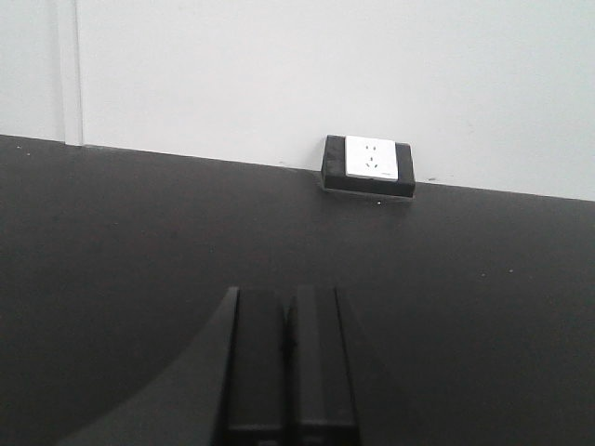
distant one of point (168, 238), point (492, 22): point (492, 22)
which farther point (391, 279) vs the white wall at (297, 74): white wall at (297, 74)
